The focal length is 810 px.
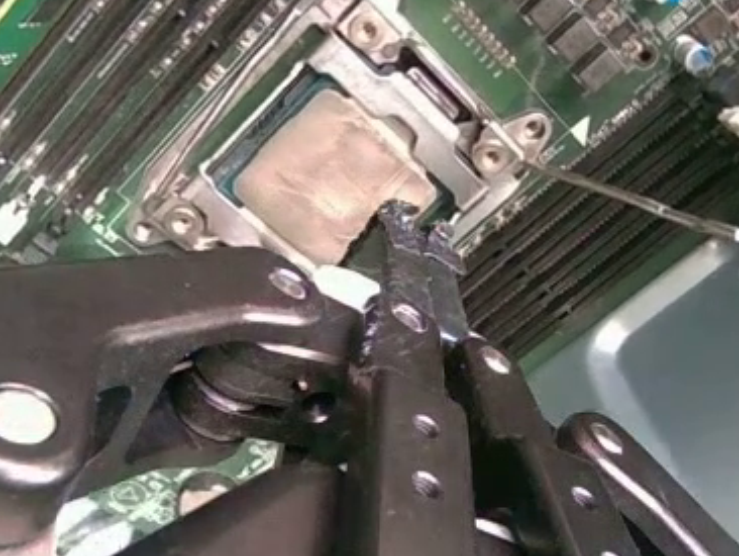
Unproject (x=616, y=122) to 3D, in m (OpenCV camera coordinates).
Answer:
(0.065, -0.041, 0.216)

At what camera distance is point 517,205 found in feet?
0.741

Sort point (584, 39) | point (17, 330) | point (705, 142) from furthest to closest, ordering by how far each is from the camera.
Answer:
point (705, 142)
point (584, 39)
point (17, 330)

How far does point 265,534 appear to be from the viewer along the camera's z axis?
7.4 centimetres

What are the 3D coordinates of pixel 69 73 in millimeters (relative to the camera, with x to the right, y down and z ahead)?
(-74, -50, 196)

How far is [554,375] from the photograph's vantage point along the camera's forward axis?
248mm

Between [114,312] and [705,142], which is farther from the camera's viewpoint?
[705,142]

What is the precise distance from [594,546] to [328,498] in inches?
1.12

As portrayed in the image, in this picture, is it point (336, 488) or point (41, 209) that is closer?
point (336, 488)

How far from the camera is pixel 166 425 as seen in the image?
0.344 feet

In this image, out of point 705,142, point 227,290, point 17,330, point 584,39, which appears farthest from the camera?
point 705,142

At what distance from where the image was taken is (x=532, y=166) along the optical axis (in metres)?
0.217

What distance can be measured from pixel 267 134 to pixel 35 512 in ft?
0.496

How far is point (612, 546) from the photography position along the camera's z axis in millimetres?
86

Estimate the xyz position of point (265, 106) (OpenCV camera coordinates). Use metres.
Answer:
(-0.026, -0.043, 0.202)

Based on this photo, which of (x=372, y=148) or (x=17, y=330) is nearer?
(x=17, y=330)

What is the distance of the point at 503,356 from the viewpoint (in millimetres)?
130

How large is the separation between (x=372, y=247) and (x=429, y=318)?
0.110 feet

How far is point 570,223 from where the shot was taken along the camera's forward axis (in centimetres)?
22.8

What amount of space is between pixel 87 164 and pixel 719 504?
0.581ft

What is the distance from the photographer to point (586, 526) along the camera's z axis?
87mm

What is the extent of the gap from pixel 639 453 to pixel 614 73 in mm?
121

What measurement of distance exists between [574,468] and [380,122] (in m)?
0.125
